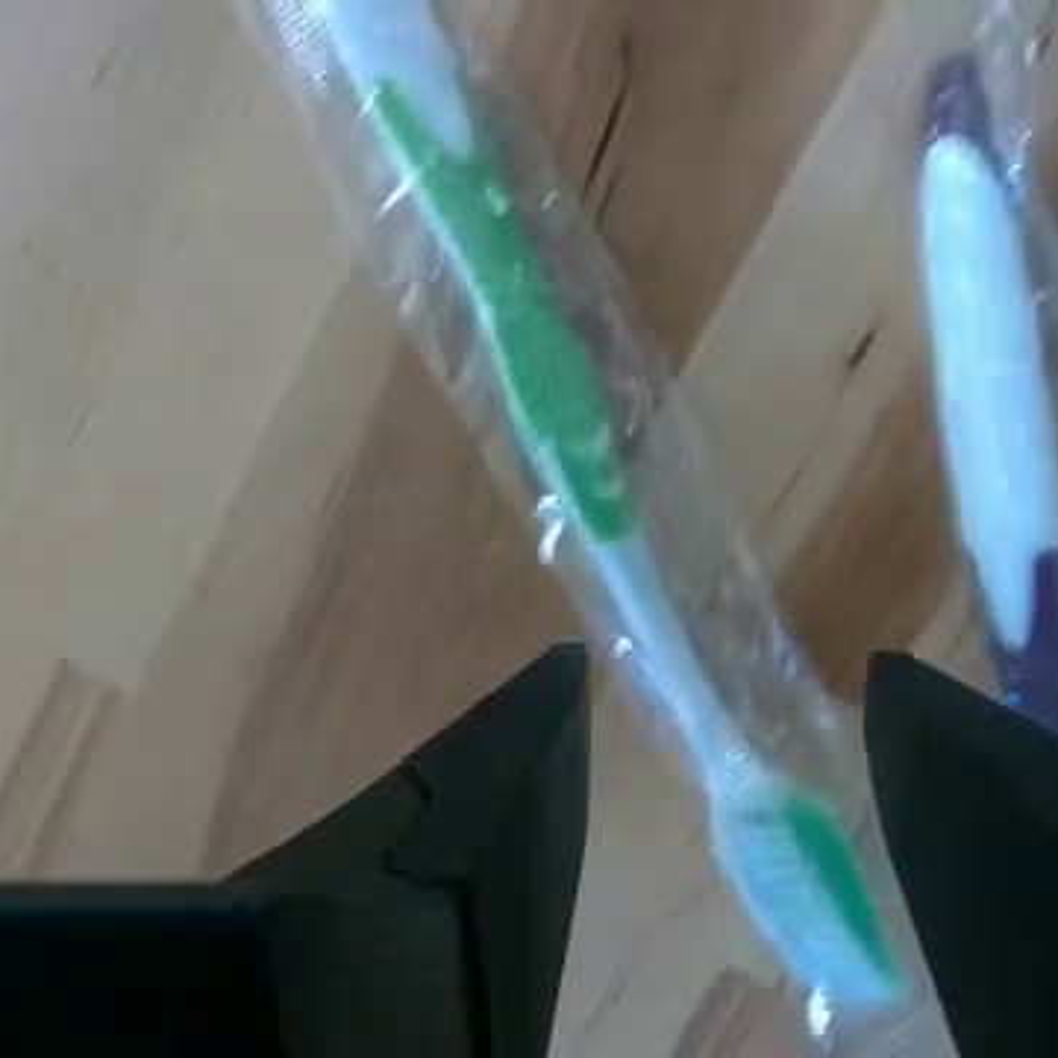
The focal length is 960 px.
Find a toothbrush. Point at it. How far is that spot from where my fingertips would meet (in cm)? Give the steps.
Where the fingertips would meet: at (726, 703), depth: about 11.0 cm
Toothbrush: at (994, 398), depth: about 11.0 cm
Forward = object depth - fingertip depth = 11.0 - 11.0 = 0.0 cm
Right of the fingertips: about 3.1 cm
Down from the fingertips: about -3.5 cm
Distance = sqrt(forward^2 + right^2 + down^2) = sqrt(0.0^2 + 3.1^2 + (-3.5)^2) = 4.7 cm
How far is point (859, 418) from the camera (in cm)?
11.7
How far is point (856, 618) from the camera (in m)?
0.119
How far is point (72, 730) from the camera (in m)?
0.122
